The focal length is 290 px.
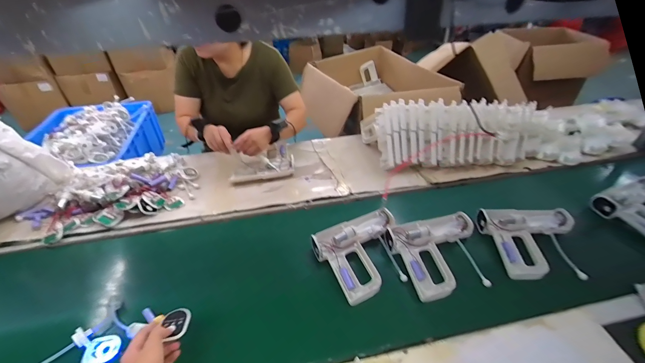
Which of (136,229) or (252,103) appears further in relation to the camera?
(252,103)

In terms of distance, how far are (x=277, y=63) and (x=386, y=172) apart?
0.557 meters

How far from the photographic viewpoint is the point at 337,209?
2.709 ft

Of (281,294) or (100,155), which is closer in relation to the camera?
(281,294)

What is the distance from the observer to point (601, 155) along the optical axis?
2.889 feet

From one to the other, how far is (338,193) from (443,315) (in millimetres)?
403

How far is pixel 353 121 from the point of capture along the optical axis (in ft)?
4.098

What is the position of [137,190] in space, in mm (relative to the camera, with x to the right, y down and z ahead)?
(-536, 27, 837)

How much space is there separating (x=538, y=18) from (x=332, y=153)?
86.7cm

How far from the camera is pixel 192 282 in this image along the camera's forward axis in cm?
70.6

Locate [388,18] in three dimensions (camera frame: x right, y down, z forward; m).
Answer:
(0.041, -0.100, 0.178)

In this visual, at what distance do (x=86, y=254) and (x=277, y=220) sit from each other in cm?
72.5

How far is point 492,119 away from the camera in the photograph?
0.974m

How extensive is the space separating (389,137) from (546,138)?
0.495 metres

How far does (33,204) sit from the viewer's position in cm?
82.1

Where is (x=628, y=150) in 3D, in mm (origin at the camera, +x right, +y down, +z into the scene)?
(924, -93, 874)

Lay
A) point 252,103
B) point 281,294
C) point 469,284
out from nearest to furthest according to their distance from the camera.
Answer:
point 469,284, point 281,294, point 252,103

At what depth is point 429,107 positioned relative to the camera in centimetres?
96.9

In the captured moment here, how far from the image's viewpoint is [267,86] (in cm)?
108.3

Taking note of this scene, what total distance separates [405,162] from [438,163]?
0.110 m

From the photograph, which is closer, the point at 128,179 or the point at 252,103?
the point at 128,179

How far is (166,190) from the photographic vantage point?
888 mm

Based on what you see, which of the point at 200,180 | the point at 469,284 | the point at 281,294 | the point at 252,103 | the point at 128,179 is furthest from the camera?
the point at 252,103
